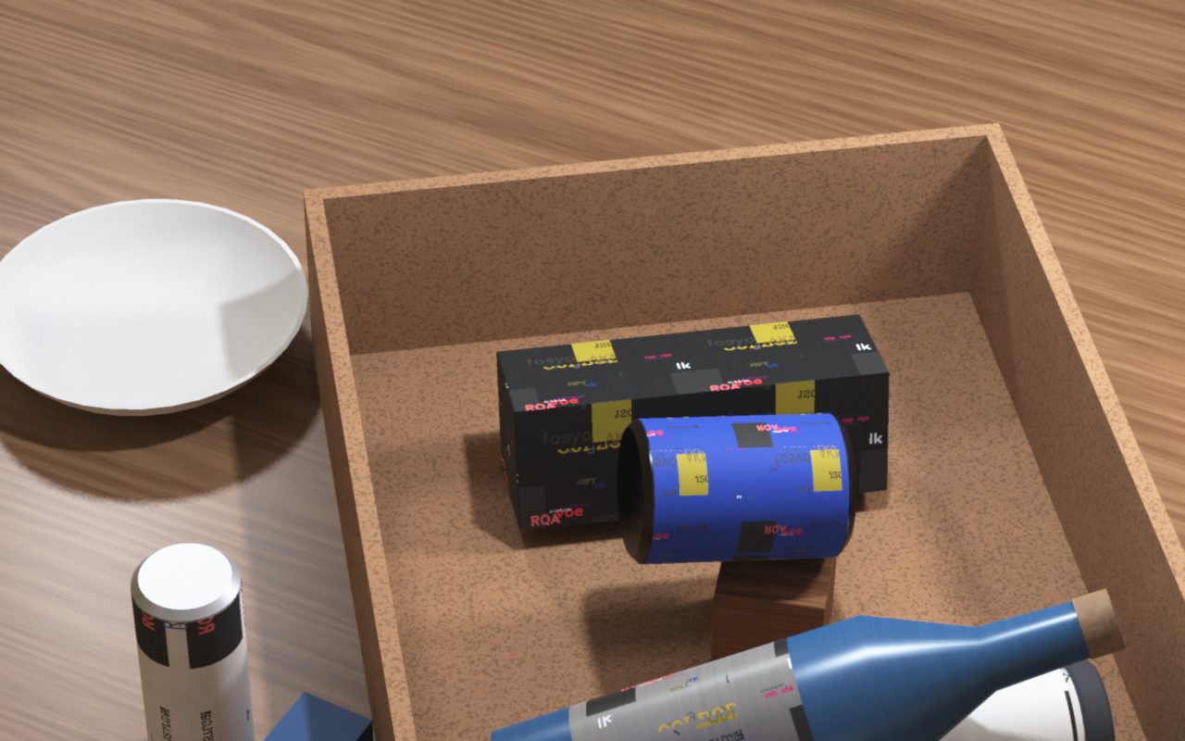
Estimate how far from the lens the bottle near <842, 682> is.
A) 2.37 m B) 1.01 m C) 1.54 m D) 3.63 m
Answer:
C)
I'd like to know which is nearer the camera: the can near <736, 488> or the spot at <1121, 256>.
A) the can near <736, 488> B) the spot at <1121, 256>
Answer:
A)
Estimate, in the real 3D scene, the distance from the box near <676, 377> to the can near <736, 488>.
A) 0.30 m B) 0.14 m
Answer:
B)
